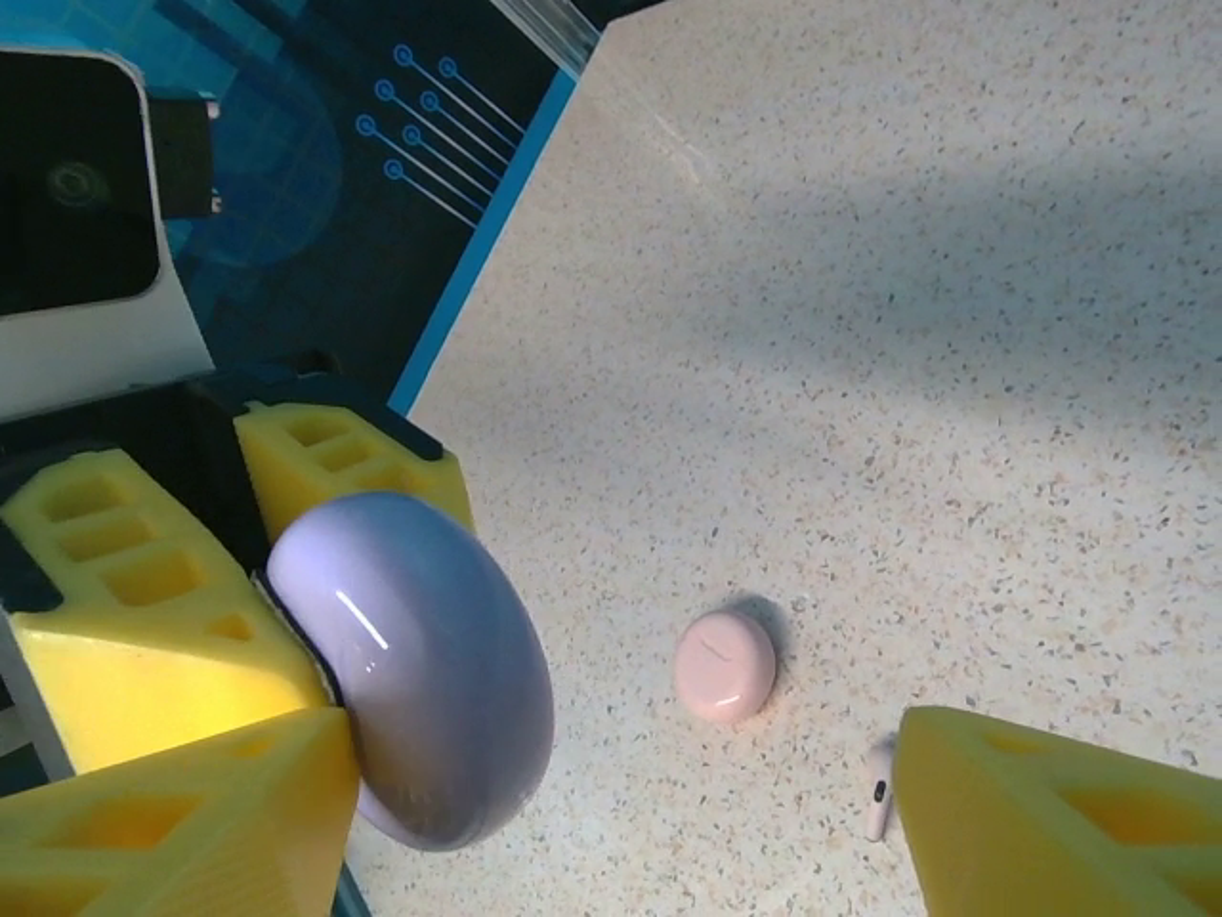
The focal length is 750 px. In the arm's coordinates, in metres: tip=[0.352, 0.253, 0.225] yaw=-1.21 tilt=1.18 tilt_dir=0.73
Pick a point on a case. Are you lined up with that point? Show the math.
Case: pixel (411, 669)
Where the gripper would land if lowered straight down: (1086, 860)
Gap right in the image ≈ -0.012 m
Gap up in the image ≈ 0.006 m
Image right, in the arm's axes = (cos(yaw), sin(yaw)) = (cos(-1.21), sin(-1.21)) = (0.353, -0.936)
Image up, in the arm's axes = (-sin(yaw), cos(yaw)) = (0.936, 0.353)
Move = gap right × image right + gap up × image up = -0.012 × (0.353, -0.936) + 0.006 × (0.936, 0.353) = (0.001, 0.013) m
Goal = tip + move = (0.352, 0.253) + (0.001, 0.013) = (0.353, 0.266) m
Length of the move = √(0.001² + 0.013²) = 0.013 m
Lined up (within 0.02 m)? 0.013 < 0.02, so yes
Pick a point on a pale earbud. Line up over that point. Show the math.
Pale earbud: pixel (877, 788)
Where the gripper would land if lowered straight down: (1086, 860)
Gap right in the image ≈ -0.056 m
Gap up in the image ≈ 0.025 m
Image right, in the arm's axes = (cos(yaw), sin(yaw)) = (cos(-1.21), sin(-1.21)) = (0.353, -0.936)
Image up, in the arm's axes = (-sin(yaw), cos(yaw)) = (0.936, 0.353)
Move = gap right × image right + gap up × image up = -0.056 × (0.353, -0.936) + 0.025 × (0.936, 0.353) = (0.004, 0.061) m
Goal = tip + move = (0.352, 0.253) + (0.004, 0.061) = (0.356, 0.314) m
Length of the move = √(0.004² + 0.061²) = 0.061 m
Lined up to begin with (within 0.02 m)? 0.061 ≥ 0.02, so no
